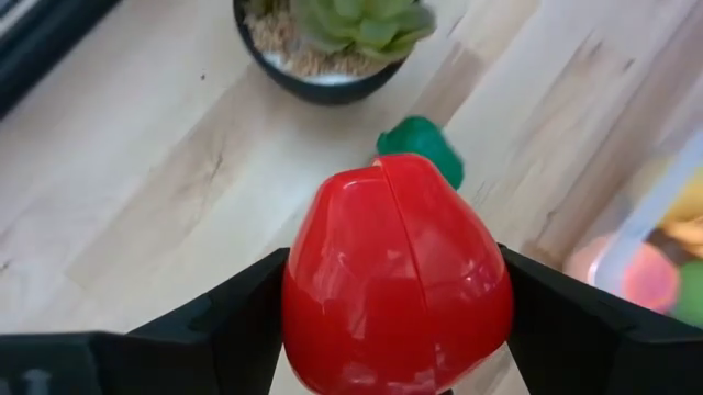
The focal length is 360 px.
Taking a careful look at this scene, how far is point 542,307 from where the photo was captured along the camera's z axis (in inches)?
3.02

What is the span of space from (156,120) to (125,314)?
124 millimetres

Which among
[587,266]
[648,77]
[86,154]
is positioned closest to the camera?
[587,266]

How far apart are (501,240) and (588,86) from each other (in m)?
0.135

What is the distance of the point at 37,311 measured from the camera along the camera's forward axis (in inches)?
8.39

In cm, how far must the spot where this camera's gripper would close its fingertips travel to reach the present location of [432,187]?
3.5

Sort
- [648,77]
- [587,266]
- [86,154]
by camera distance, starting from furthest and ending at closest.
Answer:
[648,77] → [86,154] → [587,266]

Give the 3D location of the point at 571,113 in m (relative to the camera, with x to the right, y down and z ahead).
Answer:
(0.158, -0.064, 0.258)

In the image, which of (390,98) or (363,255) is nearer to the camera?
(363,255)

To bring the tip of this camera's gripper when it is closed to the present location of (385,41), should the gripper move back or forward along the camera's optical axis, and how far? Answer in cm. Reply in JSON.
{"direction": "forward", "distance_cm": 6.2}

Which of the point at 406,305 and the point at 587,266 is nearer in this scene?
the point at 406,305

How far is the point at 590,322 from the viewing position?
0.063 m

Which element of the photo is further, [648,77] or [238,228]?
[648,77]

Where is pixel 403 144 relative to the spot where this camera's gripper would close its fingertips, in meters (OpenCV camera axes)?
(0.017, -0.051, 0.092)

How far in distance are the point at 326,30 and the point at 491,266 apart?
141 millimetres

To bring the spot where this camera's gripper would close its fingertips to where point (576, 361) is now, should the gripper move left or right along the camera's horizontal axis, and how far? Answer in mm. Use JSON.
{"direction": "right", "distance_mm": 32}

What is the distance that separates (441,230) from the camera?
0.077 metres

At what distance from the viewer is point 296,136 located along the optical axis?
0.238 m

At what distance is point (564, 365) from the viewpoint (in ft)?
0.230

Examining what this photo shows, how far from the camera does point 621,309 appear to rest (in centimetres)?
6.5

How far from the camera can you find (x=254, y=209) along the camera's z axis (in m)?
0.231

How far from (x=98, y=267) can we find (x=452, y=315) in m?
0.232

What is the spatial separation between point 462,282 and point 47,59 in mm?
285

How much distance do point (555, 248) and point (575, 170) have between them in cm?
5.8

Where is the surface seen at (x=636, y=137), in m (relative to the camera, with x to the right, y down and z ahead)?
(0.208, -0.047, 0.260)

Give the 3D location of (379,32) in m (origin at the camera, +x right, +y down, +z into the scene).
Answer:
(0.012, -0.082, 0.171)

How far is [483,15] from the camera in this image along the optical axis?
260 mm
